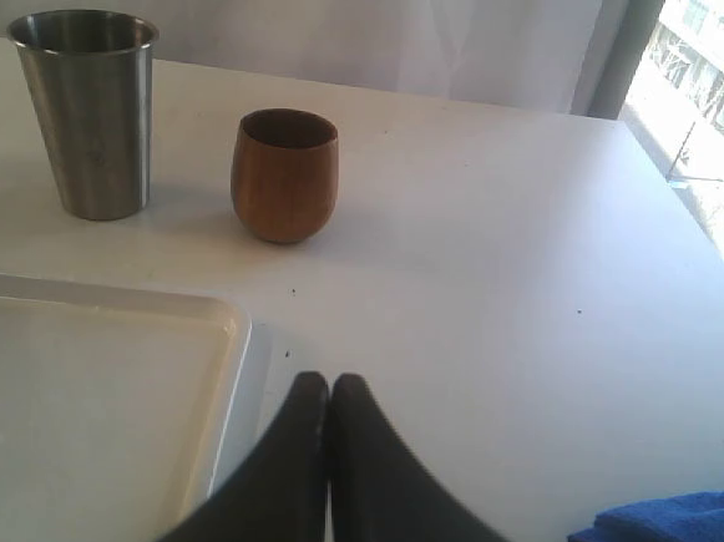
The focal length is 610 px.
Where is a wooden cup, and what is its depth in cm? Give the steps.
Position in the image: (284, 171)
Opposite edges: (284, 109), (284, 242)
Size in the image = 242 - 109 = 133 px
Real size ~ 9.4 cm
Depth = focal length * real size / size in the image = 610 * 9.4 / 133 = 43.1 cm
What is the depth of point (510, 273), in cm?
43.8
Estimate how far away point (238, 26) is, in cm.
73.4
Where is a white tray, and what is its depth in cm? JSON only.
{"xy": [80, 398], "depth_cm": 31.2}
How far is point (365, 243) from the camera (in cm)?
45.4
